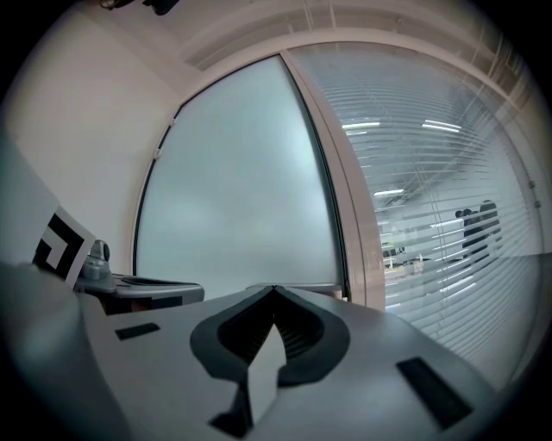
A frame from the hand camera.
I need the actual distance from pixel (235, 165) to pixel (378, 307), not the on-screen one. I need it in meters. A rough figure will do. 0.44
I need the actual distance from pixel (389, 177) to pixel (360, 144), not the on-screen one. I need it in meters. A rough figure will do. 0.09
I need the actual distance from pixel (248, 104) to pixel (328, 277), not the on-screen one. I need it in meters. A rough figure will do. 0.63
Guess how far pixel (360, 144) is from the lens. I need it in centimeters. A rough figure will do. 22
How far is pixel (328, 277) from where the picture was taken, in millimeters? 215
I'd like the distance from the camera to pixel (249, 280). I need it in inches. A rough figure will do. 10
